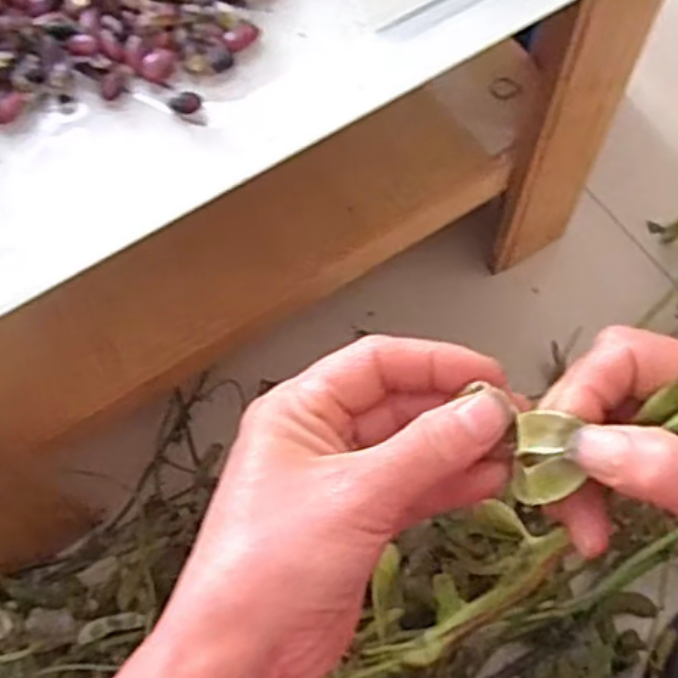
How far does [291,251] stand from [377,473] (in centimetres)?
45.2

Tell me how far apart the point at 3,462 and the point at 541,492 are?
410 mm

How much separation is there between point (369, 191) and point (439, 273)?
194mm

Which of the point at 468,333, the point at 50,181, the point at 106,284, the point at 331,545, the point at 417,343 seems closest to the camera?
the point at 331,545

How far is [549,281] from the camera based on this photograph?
0.86 metres

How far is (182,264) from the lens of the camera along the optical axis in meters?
0.66

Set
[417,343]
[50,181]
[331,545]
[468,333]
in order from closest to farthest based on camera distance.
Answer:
[331,545], [417,343], [50,181], [468,333]

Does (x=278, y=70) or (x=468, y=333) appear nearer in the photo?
(x=278, y=70)

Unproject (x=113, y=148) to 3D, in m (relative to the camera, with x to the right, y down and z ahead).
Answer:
(-0.090, -0.077, 0.343)

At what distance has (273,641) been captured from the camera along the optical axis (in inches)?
9.47

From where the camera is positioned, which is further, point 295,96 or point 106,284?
point 106,284

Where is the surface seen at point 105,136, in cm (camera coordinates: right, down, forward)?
(-9.4, -8.2, 34.5)

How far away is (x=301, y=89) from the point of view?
1.170 ft

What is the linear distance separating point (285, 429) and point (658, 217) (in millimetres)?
752

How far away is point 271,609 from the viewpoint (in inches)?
9.44

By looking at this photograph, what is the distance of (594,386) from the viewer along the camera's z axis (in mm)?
262

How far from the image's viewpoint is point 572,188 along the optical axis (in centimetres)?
78.9

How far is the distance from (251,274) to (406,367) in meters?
0.42

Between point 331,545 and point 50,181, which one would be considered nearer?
point 331,545

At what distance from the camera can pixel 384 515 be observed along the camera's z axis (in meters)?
0.26

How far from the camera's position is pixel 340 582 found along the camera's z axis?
0.811 feet

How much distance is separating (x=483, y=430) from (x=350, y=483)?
0.05 metres

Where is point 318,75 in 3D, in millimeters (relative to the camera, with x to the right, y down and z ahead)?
(-8, -112, 359)
